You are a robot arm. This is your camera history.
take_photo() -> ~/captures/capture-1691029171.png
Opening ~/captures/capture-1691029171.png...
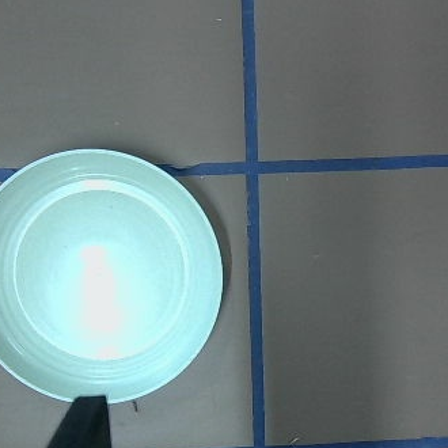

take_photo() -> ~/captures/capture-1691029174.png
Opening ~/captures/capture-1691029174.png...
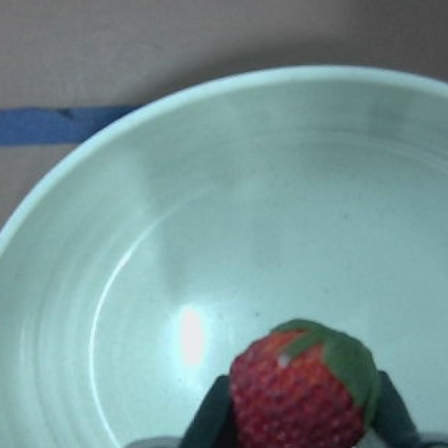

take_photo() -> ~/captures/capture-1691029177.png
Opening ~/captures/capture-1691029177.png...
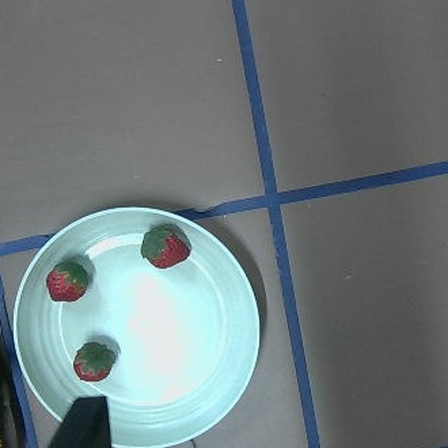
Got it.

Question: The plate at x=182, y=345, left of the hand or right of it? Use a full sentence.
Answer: Compared with the jaws, the plate at x=182, y=345 is off to the left.

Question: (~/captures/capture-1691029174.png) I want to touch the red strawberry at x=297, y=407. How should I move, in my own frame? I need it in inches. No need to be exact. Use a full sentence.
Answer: To land the fingertips on the red strawberry at x=297, y=407, translate the gripper 0 in left, 0 in up and 1 in back.

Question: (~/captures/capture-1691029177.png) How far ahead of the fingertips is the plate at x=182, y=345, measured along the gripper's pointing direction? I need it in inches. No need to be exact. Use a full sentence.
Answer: Measured along the approach axis, the fingertips are short of the plate at x=182, y=345 by 14 in.

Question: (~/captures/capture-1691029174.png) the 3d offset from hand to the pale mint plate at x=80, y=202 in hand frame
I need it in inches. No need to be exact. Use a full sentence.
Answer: The end effector reaches the pale mint plate at x=80, y=202 with its fingertips after moving 2 in left, 2 in up and 1 in forward.

